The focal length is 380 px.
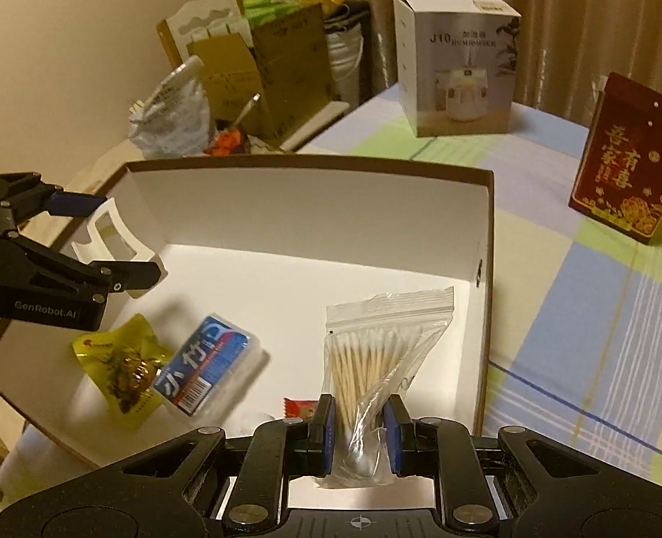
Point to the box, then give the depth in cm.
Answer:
(310,165), 28.2 cm

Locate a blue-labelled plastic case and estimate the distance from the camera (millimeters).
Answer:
(207,362), 270 millimeters

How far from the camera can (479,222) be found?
0.270 meters

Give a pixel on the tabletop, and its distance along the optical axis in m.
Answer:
(617, 342), 0.255 m

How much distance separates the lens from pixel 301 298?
1.102ft

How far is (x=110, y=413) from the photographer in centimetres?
28.2

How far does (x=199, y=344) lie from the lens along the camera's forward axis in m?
0.282

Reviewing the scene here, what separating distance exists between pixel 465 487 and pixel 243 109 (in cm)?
117.8

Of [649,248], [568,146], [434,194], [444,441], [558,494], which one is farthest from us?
[568,146]

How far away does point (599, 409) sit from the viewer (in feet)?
0.733

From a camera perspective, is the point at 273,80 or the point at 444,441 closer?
the point at 444,441

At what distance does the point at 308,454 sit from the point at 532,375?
9.21 inches

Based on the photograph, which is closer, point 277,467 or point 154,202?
point 277,467

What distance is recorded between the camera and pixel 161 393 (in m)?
0.257

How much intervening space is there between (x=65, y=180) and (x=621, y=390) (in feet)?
5.743

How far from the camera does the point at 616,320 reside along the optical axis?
0.881 ft

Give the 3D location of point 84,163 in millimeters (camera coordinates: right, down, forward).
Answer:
(-1022, -465, 1311)

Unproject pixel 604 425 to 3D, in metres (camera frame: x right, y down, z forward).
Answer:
(0.204, 0.111, 0.215)

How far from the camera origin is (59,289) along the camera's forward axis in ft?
0.543

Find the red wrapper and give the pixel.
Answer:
[297,408]

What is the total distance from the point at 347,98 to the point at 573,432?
4.951 ft

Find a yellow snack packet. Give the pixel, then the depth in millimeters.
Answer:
(120, 367), 291 millimeters
